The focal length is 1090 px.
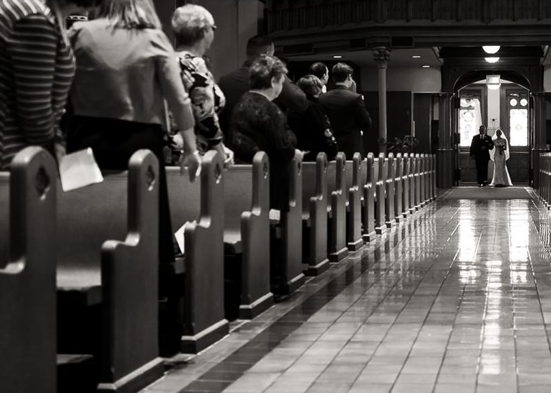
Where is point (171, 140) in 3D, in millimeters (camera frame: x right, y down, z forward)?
(-515, -280, 5523)

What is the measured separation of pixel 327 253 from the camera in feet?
27.5

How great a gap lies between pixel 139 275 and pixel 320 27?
16993mm

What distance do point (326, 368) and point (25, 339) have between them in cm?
150

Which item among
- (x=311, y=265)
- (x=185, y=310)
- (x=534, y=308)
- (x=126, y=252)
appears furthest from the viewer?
(x=311, y=265)

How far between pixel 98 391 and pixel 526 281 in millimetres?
3958

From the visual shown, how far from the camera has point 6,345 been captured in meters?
3.12

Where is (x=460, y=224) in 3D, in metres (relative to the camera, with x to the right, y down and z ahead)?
(2.13, 0.33, 12.52)

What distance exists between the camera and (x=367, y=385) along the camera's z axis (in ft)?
13.4

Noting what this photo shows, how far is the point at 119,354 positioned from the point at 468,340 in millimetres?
1753

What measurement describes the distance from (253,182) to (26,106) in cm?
240

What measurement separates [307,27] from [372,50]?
59.5 inches

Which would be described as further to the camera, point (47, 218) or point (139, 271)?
point (139, 271)

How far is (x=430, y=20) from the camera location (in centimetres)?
1984

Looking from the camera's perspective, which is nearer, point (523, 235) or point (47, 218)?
point (47, 218)

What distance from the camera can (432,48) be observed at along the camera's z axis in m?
21.2

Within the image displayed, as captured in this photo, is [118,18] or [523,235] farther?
[523,235]

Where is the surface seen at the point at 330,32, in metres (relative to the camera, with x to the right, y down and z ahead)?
(1.03, -3.12, 20.63)

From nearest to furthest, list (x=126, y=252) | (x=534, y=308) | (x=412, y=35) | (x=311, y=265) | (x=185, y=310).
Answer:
1. (x=126, y=252)
2. (x=185, y=310)
3. (x=534, y=308)
4. (x=311, y=265)
5. (x=412, y=35)

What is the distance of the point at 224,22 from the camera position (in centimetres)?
2304

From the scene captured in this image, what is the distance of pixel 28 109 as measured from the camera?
140 inches

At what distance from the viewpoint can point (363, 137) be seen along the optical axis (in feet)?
72.0

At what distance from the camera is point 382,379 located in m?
4.16
